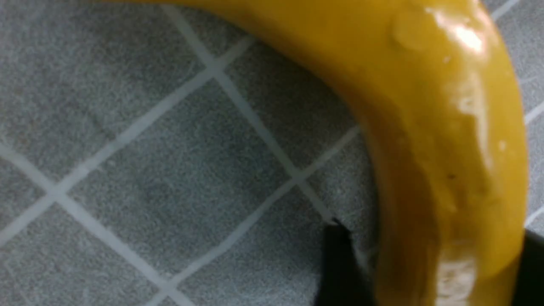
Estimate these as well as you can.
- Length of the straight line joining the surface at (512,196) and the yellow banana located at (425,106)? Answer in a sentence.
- They're about 0.032 m apart.
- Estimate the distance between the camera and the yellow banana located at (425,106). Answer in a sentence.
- It's about 0.079 m away.
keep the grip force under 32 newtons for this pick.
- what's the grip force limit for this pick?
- the grip force has to stay under 32 newtons.
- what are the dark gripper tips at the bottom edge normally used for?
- they're used for grabbing and holding things.
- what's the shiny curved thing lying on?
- it's lying on a grey surface with white crisscrossing lines.
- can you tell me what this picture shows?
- it's a blurry close-up of a glossy yellow banana-shaped object on a grey surface patterned with pale lines.
